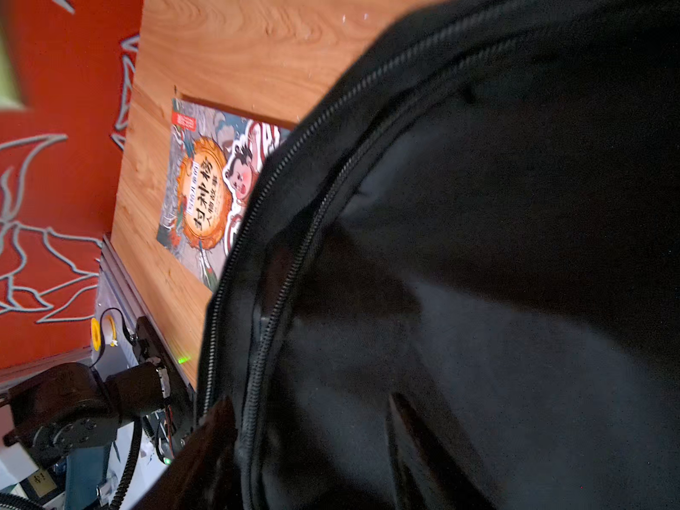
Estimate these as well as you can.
Along the camera's viewing axis, the point at column 144, row 269 is 415mm out.
The estimated depth of the point at column 579, row 320 from the camera is 130mm.
The point at column 172, row 240 lies at a distance from the point at column 579, row 320 of about 384mm.
The scene depth at the point at column 650, row 184 is 121mm.
In the real scene, the point at column 242, row 101 and the point at column 208, row 59 are separated by 80mm, point to point.
Checking the point at column 152, row 371 against the point at column 208, row 59, the farther from the camera turns out to be the point at column 152, row 371.
Measured from the camera, the point at column 172, row 240 is 346mm away.
